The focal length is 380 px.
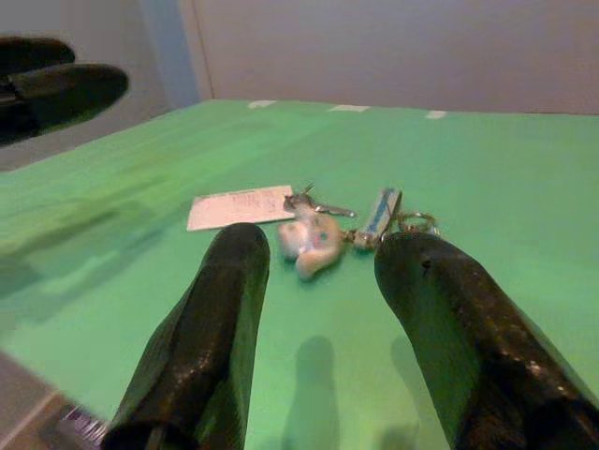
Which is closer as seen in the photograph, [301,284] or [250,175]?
[301,284]

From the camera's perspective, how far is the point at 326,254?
0.20 m

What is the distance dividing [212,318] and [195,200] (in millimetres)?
263

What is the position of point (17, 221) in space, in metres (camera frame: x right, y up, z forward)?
(-0.232, 0.001, 0.311)

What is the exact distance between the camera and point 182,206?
1.000 ft

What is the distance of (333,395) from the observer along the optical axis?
13.8cm

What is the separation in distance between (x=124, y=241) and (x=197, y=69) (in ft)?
2.10

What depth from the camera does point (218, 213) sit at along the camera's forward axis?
0.28 meters

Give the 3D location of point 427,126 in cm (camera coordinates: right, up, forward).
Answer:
(14.3, 10.7, 41.4)

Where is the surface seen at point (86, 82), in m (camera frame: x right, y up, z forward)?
(-0.105, 0.070, 0.187)

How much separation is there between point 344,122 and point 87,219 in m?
0.31

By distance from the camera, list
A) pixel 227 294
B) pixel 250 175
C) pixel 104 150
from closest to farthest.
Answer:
pixel 227 294, pixel 250 175, pixel 104 150

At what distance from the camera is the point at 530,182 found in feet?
0.87

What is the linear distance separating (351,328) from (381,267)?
0.07m

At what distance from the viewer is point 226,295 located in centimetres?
6.5

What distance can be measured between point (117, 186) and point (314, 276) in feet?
0.83

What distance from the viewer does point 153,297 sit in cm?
20.6

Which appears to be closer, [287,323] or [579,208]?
[287,323]

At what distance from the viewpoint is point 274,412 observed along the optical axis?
13.5 cm

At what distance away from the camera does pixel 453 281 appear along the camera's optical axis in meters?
0.07

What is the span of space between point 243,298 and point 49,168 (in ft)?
1.58

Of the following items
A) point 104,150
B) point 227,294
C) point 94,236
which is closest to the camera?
point 227,294
